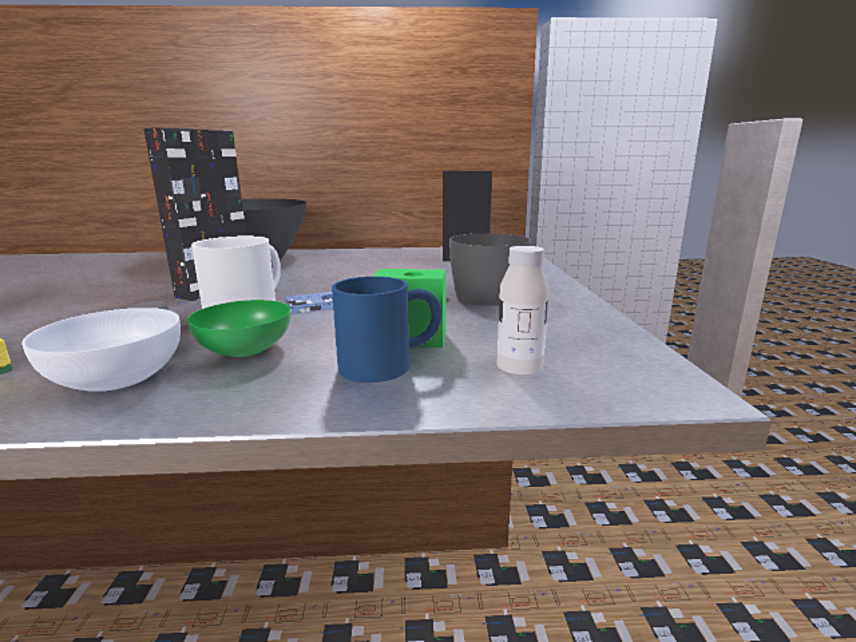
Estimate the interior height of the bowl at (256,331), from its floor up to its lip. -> 3.8 cm
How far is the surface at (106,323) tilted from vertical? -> 8°
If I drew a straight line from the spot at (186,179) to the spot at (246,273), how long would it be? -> 19.6 cm
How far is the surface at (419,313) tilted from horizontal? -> 90°
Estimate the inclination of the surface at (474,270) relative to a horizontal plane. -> 84°
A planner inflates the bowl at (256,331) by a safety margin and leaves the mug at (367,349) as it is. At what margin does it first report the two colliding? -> 6.4 cm
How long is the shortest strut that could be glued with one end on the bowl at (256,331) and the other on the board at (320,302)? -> 7.8 cm
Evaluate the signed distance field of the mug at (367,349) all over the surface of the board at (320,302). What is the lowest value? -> 17.2 cm
